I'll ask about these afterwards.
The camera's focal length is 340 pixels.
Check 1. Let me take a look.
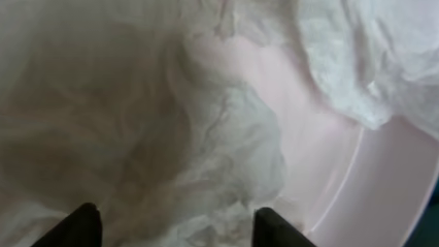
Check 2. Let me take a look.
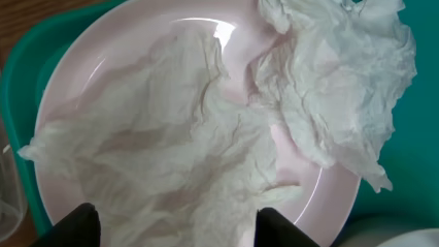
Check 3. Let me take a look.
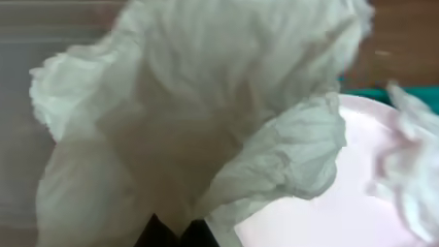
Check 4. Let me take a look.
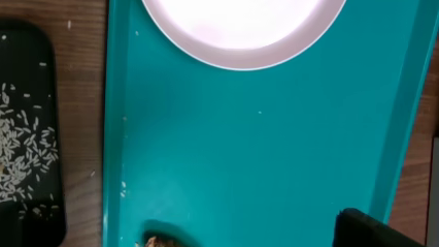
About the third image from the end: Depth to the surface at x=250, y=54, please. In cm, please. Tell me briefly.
I'd estimate 20 centimetres.
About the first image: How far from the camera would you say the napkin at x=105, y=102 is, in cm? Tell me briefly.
Close to 10 centimetres.
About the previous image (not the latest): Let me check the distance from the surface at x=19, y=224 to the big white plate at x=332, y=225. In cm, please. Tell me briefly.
That's roughly 29 centimetres.
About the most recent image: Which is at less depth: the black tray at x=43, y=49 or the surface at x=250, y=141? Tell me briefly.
The black tray at x=43, y=49, by the look of it.
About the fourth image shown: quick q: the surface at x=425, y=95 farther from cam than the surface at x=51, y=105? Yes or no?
Yes
